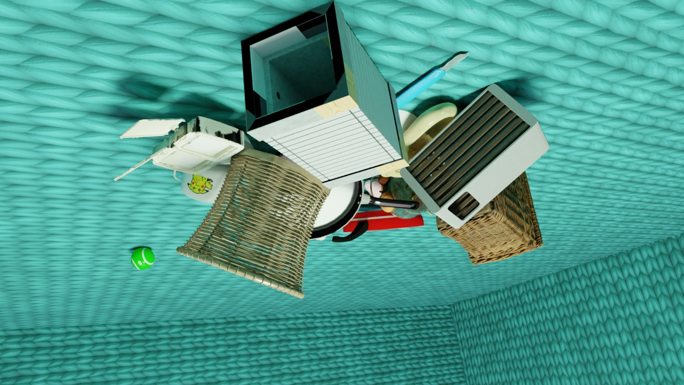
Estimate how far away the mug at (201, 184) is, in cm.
94.2
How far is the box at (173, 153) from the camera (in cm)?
77.9
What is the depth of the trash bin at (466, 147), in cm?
89.3
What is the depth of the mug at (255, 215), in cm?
113.2
